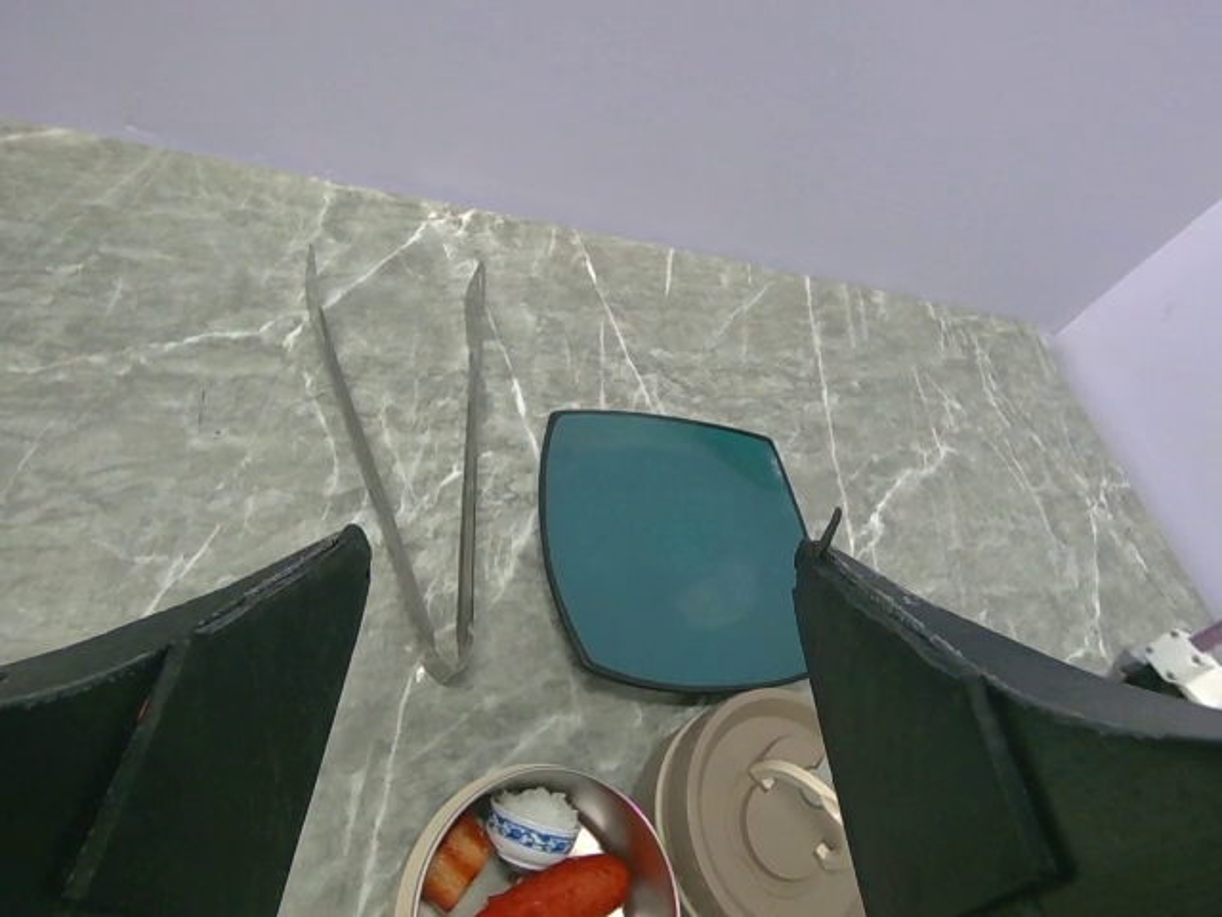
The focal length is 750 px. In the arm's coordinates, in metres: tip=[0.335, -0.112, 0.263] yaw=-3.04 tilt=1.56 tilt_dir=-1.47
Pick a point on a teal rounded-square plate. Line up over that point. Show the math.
Teal rounded-square plate: pixel (673, 530)
Spot straight below the gripper: (378, 823)
Error right in the picture ≈ 0.142 m
Error up in the picture ≈ 0.180 m
Picture right, in the arm's axes = (cos(yaw), sin(yaw)) = (cos(-3.04), sin(-3.04)) = (-0.995, -0.101)
Picture up, in the arm's axes = (-sin(yaw), cos(yaw)) = (0.101, -0.995)
Move = error right · picture right + error up · picture up = 0.142 · (-0.995, -0.101) + 0.180 · (0.101, -0.995) = (-0.123, -0.193) m
Target = tip + move = (0.335, -0.112) + (-0.123, -0.193) = (0.212, -0.305) m
Distance to move = √((-0.123)² + (-0.193)²) = 0.229 m
Lined up already (within 0.02 m)? 0.229 ≥ 0.02, so no
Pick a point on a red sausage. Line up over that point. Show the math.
Red sausage: pixel (583, 887)
Spot straight below the gripper: (378, 823)
Error right in the picture ≈ 0.085 m
Error up in the picture ≈ -0.024 m
Picture right, in the arm's axes = (cos(yaw), sin(yaw)) = (cos(-3.04), sin(-3.04)) = (-0.995, -0.101)
Picture up, in the arm's axes = (-sin(yaw), cos(yaw)) = (0.101, -0.995)
Move = error right · picture right + error up · picture up = 0.085 · (-0.995, -0.101) + (-0.024) · (0.101, -0.995) = (-0.087, 0.015) m
Target = tip + move = (0.335, -0.112) + (-0.087, 0.015) = (0.248, -0.097) m
Distance to move = √((-0.087)² + 0.015²) = 0.088 m
Lined up already (within 0.02 m)? 0.088 ≥ 0.02, so no
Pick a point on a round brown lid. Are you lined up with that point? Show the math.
Round brown lid: pixel (757, 845)
Spot straight below the gripper: (378, 823)
Error right in the picture ≈ 0.154 m
Error up in the picture ≈ -0.007 m
Picture right, in the arm's axes = (cos(yaw), sin(yaw)) = (cos(-3.04), sin(-3.04)) = (-0.995, -0.101)
Picture up, in the arm's axes = (-sin(yaw), cos(yaw)) = (0.101, -0.995)
Move = error right · picture right + error up · picture up = 0.154 · (-0.995, -0.101) + (-0.007) · (0.101, -0.995) = (-0.154, -0.009) m
Target = tip + move = (0.335, -0.112) + (-0.154, -0.009) = (0.181, -0.121) m
Distance to move = √((-0.154)² + (-0.009)²) = 0.154 m
Lined up (within 0.02 m)? 0.154 ≥ 0.02, so no
